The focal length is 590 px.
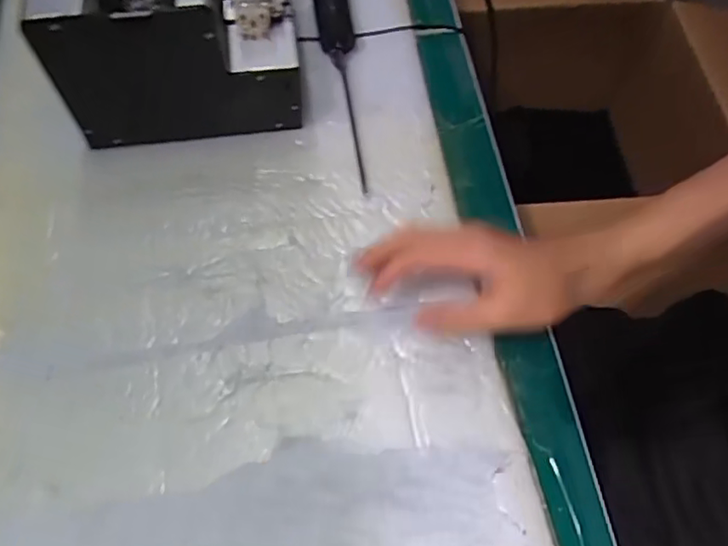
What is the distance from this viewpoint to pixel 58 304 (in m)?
0.431

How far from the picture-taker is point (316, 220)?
1.528 ft

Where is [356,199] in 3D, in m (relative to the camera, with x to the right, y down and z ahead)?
(-0.006, -0.059, 0.471)

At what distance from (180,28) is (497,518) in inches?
14.77

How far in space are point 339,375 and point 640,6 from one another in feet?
3.239

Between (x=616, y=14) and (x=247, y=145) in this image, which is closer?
(x=247, y=145)

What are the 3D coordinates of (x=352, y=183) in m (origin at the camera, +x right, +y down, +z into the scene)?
(-0.010, -0.073, 0.479)

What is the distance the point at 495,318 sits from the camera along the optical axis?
0.385m

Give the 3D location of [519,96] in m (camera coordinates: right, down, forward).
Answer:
(0.305, -0.349, 1.166)

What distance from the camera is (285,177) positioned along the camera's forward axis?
482mm

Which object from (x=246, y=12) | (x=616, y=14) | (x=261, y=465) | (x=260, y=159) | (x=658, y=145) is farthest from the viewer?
(x=658, y=145)

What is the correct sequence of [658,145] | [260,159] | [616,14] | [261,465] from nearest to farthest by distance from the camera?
1. [261,465]
2. [260,159]
3. [616,14]
4. [658,145]

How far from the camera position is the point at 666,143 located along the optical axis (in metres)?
1.322

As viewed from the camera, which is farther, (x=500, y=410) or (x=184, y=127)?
(x=184, y=127)

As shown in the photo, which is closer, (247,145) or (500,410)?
(500,410)

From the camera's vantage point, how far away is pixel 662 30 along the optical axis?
1130 mm

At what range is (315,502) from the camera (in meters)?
0.385

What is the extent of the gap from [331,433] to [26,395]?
207mm

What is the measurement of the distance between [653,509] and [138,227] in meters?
0.413

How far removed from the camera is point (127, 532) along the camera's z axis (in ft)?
1.216

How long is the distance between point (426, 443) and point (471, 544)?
0.209 ft

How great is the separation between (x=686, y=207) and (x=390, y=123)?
23.3 cm

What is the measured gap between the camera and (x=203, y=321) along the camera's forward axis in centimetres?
43.1
